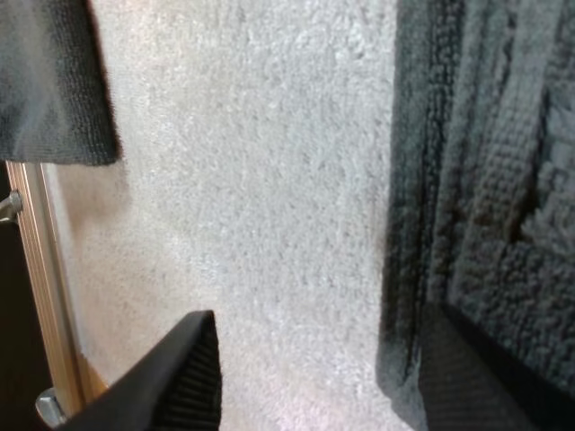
I want to know how far the spot at (204, 13) is from the camera.
(a) 36 centimetres
(b) 18 centimetres
(c) 69 centimetres
(d) 10 centimetres
b

How far is the spot at (439, 103) from where the picture was taken?
(a) 8 centimetres
(b) 11 centimetres
(c) 6 centimetres
b

Find out if the spot at (416, 84) is farther than 9 centimetres from the camera
(a) No
(b) Yes
b

Depth reading at the spot at (99, 340)?
(a) 41 centimetres
(b) 24 centimetres
a

